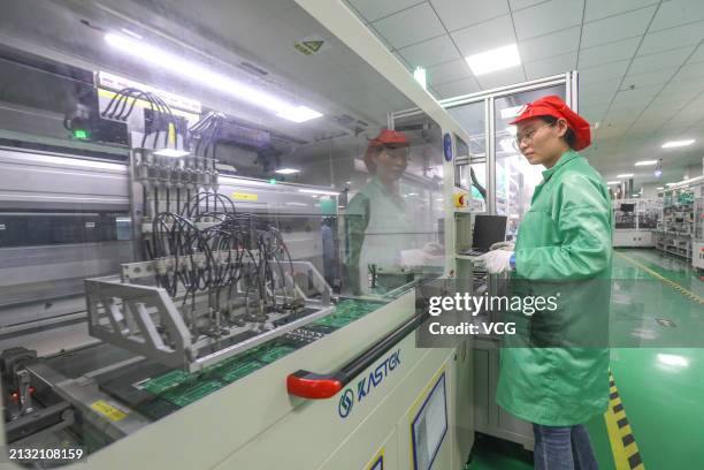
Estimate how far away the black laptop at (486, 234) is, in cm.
197.1
